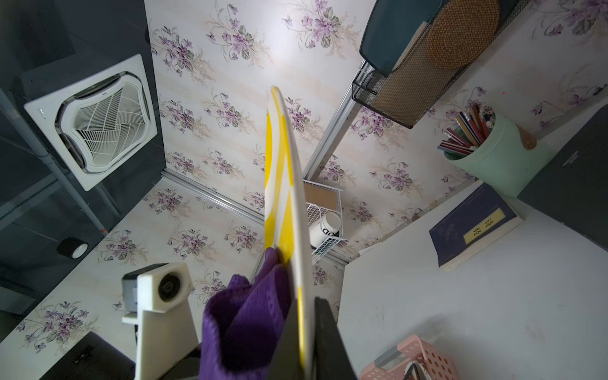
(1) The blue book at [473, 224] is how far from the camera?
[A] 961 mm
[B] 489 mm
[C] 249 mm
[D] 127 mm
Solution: B
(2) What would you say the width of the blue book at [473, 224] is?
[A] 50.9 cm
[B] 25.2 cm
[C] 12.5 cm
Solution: C
